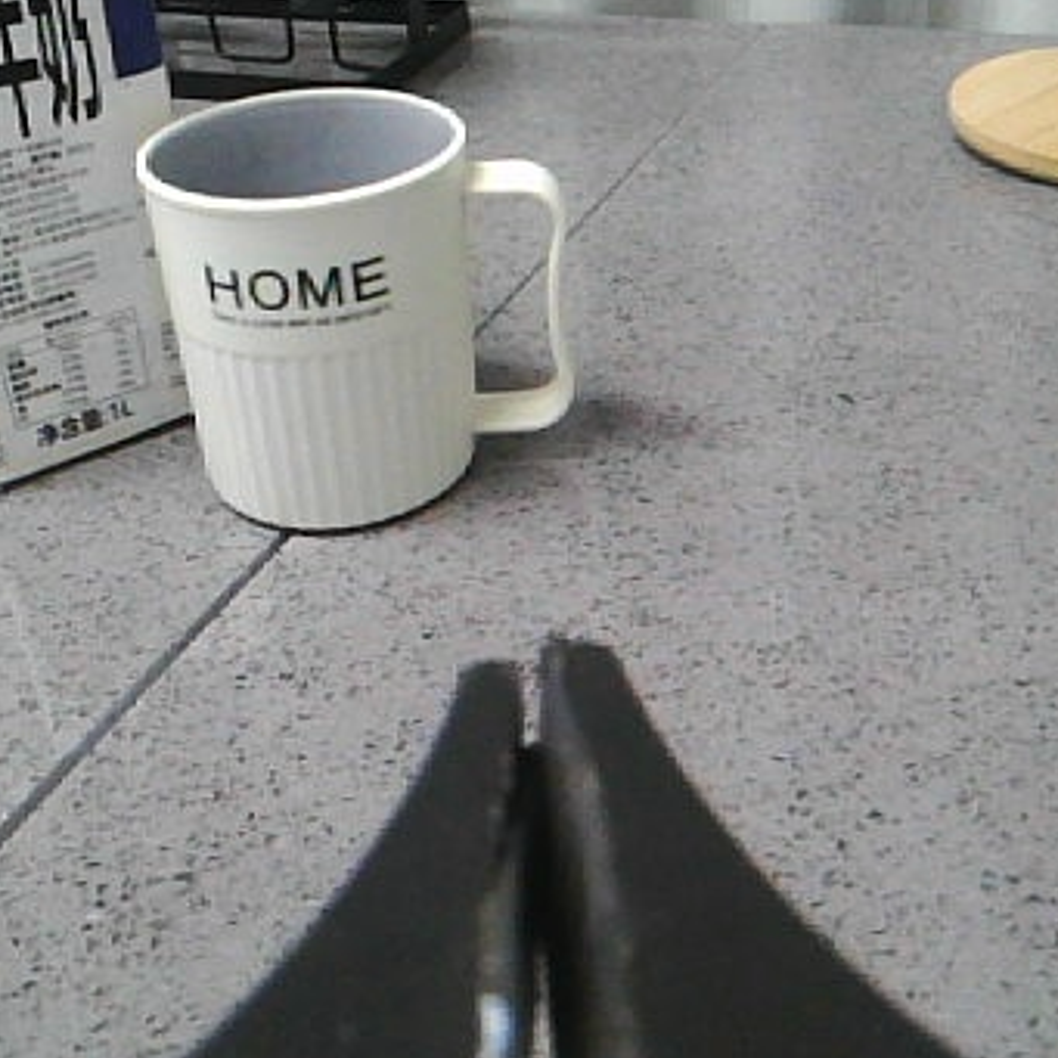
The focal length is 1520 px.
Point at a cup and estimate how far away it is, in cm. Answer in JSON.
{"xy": [302, 206], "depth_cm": 35.2}
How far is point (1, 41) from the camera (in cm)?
37.8
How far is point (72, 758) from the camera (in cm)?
33.2
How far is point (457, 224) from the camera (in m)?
0.384
